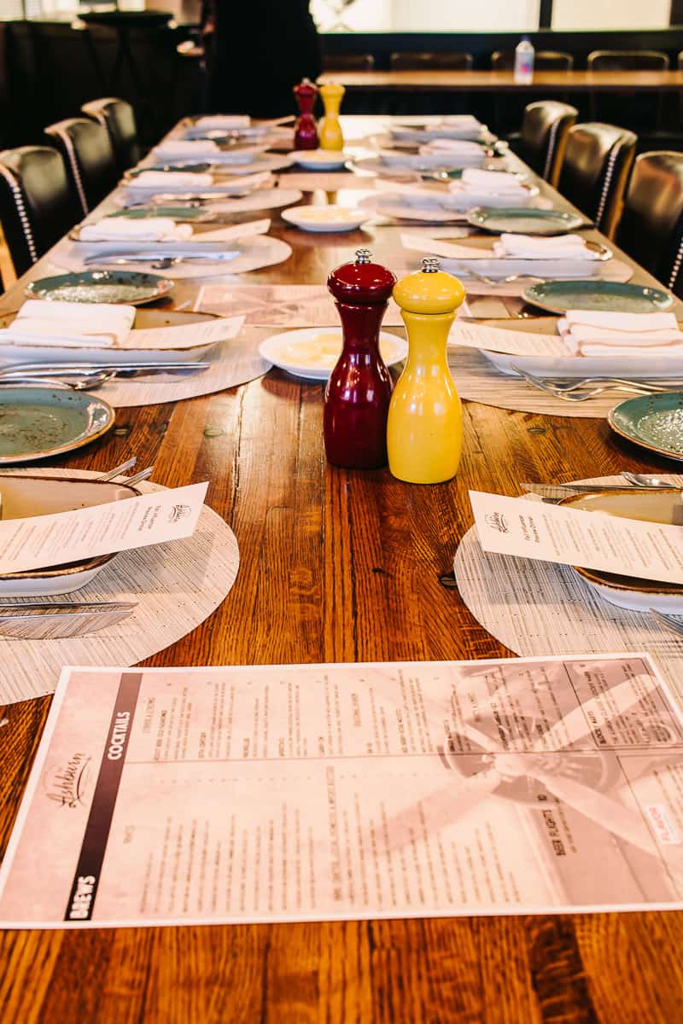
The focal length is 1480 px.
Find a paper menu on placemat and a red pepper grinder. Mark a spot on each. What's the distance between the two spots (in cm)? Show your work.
Paper menu on placemat: pixel (278, 305), depth ≈ 212.9 cm
Red pepper grinder: pixel (359, 368), depth ≈ 159.4 cm
Offset in the image plane ≈ 17.9 cm
Depth offset = 212.9 - 159.4 = 53.5 cm
Total distance = √(offset in the image plane² + depth offset²) = √(17.9² + 53.5²) = 56.4 cm
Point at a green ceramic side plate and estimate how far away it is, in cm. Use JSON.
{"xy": [101, 287], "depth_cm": 215.2}
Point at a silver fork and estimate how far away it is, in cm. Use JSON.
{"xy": [584, 394], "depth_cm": 181.5}
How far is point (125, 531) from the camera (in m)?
1.431
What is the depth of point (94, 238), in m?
2.375
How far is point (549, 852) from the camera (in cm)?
117.6
